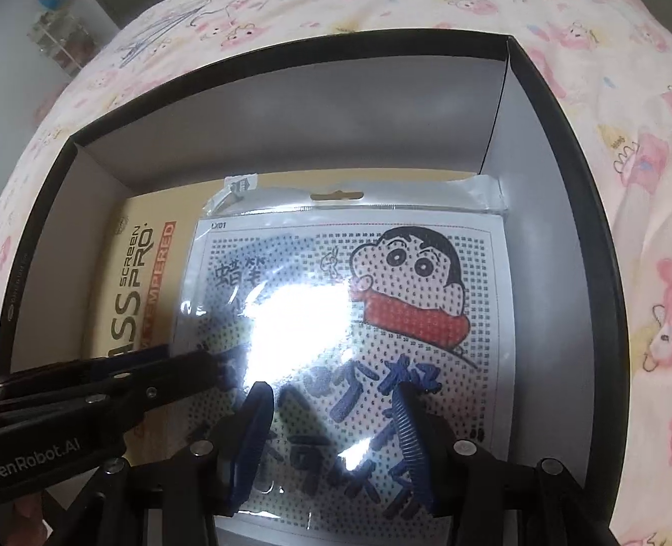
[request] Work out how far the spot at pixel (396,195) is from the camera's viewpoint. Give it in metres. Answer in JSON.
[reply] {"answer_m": 0.147}
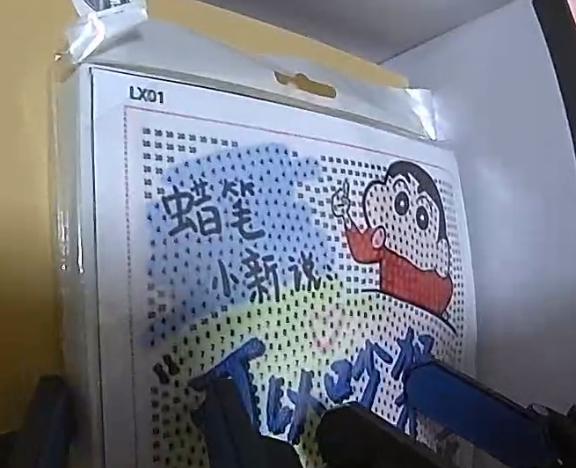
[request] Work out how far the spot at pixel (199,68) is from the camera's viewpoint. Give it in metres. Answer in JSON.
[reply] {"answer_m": 0.149}
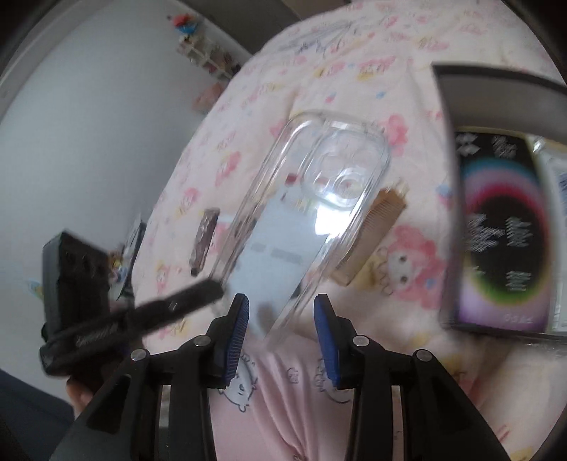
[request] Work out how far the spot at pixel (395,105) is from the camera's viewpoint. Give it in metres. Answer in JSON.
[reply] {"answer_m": 0.246}
